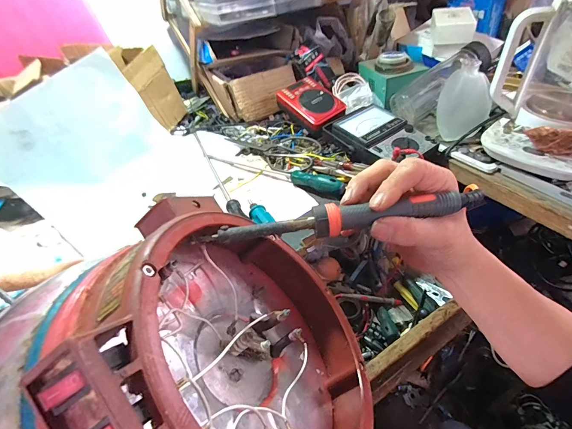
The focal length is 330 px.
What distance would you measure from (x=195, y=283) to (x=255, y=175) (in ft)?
1.209

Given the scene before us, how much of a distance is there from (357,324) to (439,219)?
14.31 inches

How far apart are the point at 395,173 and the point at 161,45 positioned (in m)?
0.832

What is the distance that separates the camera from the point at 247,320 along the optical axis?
11.46 inches

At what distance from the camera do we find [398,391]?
1012mm

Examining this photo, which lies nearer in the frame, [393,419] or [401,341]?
[401,341]

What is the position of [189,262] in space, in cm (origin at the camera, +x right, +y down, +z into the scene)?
(-7.6, 3.9, 28.0)

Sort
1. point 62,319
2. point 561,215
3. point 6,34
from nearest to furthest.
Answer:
point 62,319
point 561,215
point 6,34

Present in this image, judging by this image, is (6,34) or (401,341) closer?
(401,341)

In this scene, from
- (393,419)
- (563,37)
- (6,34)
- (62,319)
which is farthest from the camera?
(393,419)

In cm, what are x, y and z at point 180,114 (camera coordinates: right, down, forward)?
(-22.1, -21.3, 75.8)

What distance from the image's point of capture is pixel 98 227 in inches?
23.03

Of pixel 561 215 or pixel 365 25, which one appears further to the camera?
pixel 365 25

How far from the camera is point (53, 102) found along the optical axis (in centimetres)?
57.1

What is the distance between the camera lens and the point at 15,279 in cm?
32.0

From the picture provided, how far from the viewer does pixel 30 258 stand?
54.5 cm

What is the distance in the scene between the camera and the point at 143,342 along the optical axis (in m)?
0.163

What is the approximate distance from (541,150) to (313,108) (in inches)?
15.34

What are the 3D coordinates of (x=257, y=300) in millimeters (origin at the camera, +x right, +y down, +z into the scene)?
(-25, 82, 320)

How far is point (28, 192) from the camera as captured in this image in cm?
60.3

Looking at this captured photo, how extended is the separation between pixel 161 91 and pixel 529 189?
684mm

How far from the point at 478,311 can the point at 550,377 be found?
10.3cm

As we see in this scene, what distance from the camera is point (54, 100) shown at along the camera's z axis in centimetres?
56.9
